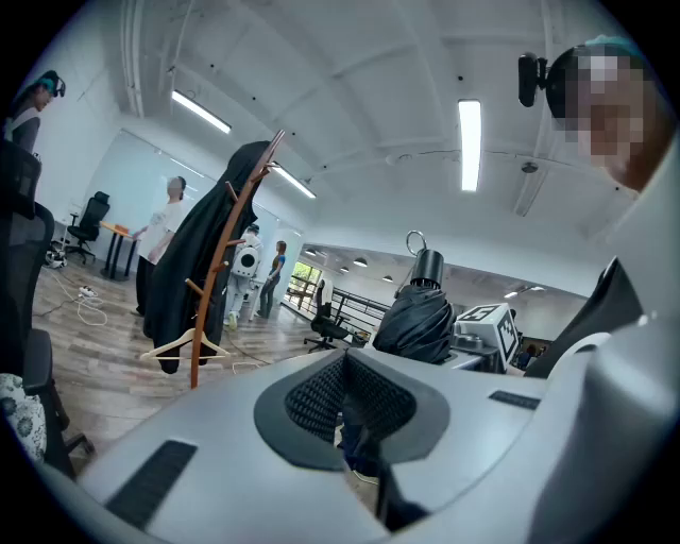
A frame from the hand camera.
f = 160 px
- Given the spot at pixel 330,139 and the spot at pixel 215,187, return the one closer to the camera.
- From the camera's viewpoint, the closer of the spot at pixel 330,139 and the spot at pixel 215,187 is the spot at pixel 215,187.
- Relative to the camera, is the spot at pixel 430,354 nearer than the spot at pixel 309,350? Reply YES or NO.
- YES
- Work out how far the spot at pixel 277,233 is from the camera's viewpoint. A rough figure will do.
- From where the picture was taken, the spot at pixel 277,233 is about 4.6 meters away.
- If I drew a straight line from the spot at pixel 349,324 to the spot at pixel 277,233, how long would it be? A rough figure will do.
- As the crow flies, the spot at pixel 349,324 to the spot at pixel 277,233 is 3.4 meters.
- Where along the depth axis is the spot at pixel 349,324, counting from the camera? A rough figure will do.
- Relative to the camera, the spot at pixel 349,324 sits at a depth of 3.1 meters.
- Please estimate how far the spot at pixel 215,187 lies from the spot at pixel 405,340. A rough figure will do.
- The distance of the spot at pixel 215,187 from the spot at pixel 405,340 is about 0.9 meters.
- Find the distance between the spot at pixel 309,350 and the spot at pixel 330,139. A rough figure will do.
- Measured point to point, the spot at pixel 309,350 and the spot at pixel 330,139 are 4.1 meters apart.
